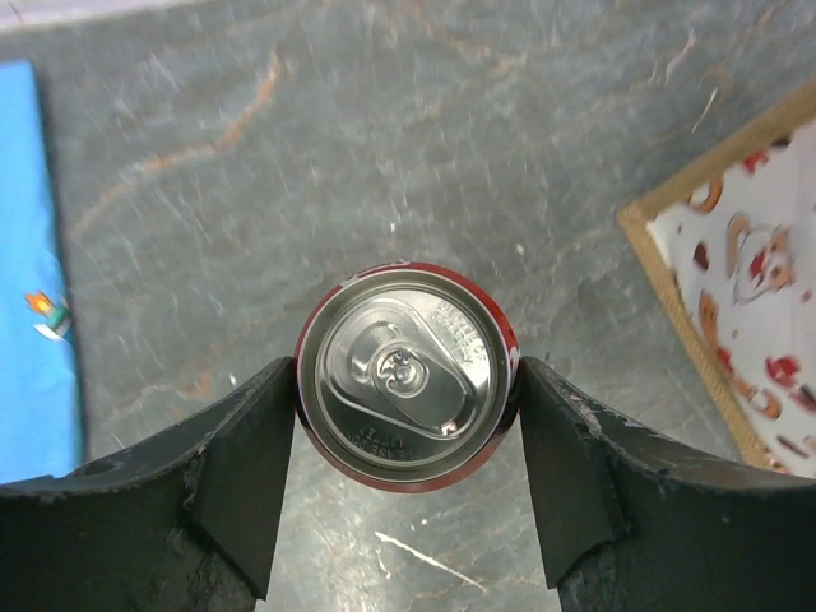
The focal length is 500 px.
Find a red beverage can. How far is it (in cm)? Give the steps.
Pixel: (406, 353)
Edge pixels: (408, 263), (408, 491)
Apparent size = 491 - 263 = 228 px
Real size ~ 5.8 cm
Depth = focal length * real size / apparent size = 500 * 5.8 / 228 = 12.7 cm
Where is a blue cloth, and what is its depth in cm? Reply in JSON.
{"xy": [41, 421], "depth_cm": 28.1}
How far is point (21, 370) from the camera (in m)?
0.29
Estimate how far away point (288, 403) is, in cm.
13.1
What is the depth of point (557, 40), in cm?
33.2
